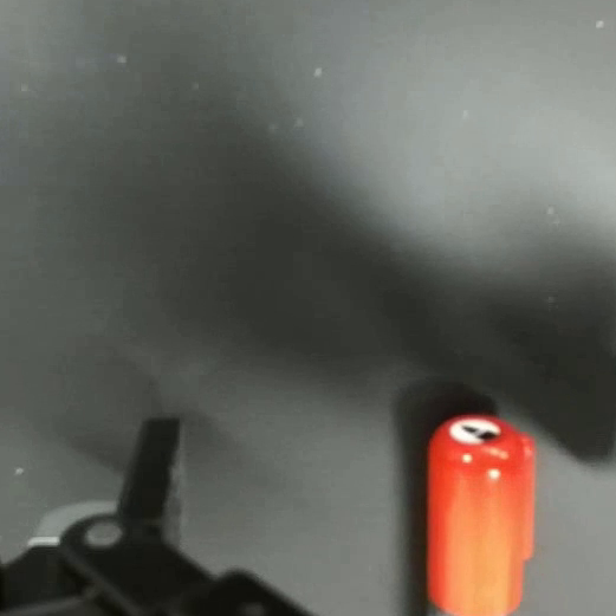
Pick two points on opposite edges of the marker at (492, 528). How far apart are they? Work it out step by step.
Actual span: about 2.0 cm
Edge pixels: (428, 528), (532, 528)
Span in the image = 532 - 428 = 104 px
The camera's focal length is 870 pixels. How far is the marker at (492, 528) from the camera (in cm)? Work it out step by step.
Depth = focal length * actual span / span in the image = 870 * 2.0 / 104 = 16.7 cm
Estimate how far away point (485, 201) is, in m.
0.157
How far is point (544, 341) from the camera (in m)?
0.168
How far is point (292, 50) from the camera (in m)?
0.146
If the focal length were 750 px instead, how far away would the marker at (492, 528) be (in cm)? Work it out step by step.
Depth = focal length * actual span / span in the image = 750 * 2.0 / 104 = 14.4 cm
